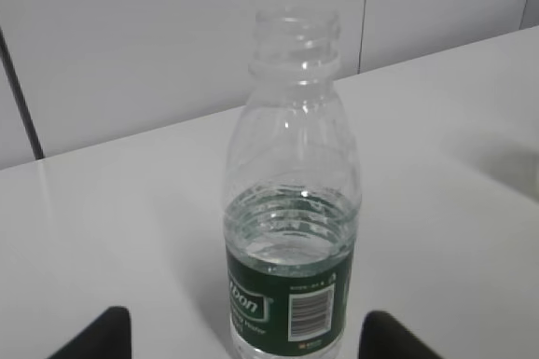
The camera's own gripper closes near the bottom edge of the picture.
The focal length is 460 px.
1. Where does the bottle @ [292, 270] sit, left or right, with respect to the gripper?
right
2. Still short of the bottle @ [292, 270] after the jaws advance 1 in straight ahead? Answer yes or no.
yes
